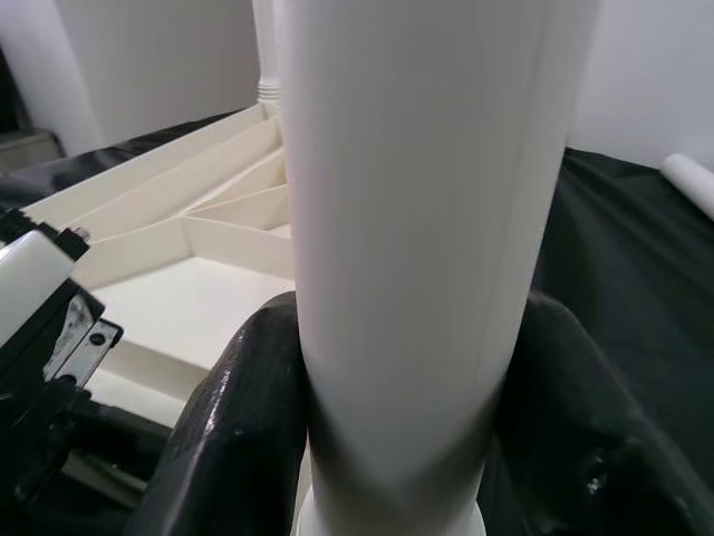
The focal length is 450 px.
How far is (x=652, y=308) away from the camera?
262mm

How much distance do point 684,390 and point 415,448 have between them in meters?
0.207

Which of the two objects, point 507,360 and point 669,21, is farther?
point 669,21

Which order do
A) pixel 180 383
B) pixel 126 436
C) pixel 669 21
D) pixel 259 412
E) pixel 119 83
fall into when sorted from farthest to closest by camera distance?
pixel 119 83 > pixel 669 21 > pixel 180 383 > pixel 126 436 > pixel 259 412

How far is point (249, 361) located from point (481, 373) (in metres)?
0.032

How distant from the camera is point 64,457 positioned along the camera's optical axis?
147 mm

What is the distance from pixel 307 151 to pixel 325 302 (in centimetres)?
1.9

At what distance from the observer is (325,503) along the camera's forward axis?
8.0cm

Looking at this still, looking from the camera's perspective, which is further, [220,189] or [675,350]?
[220,189]

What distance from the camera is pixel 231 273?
0.317 meters

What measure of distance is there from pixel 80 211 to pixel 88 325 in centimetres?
28.8

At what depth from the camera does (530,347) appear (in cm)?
6.5

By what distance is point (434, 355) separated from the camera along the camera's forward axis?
58mm

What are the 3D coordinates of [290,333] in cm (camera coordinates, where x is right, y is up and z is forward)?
(-1.0, -1.1, 6.9)

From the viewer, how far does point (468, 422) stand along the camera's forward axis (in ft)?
0.215

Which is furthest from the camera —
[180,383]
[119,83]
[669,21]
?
[119,83]

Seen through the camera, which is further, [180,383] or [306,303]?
[180,383]

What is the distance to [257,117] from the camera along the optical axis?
562 mm

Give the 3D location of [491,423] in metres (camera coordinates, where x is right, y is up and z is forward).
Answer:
(0.022, -0.026, 0.071)

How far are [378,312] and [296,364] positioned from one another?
0.057 feet

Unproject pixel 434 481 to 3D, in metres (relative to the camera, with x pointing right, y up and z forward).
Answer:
(0.013, -0.034, 0.069)

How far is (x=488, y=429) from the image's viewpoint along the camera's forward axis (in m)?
0.071

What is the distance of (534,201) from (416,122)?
0.72 inches
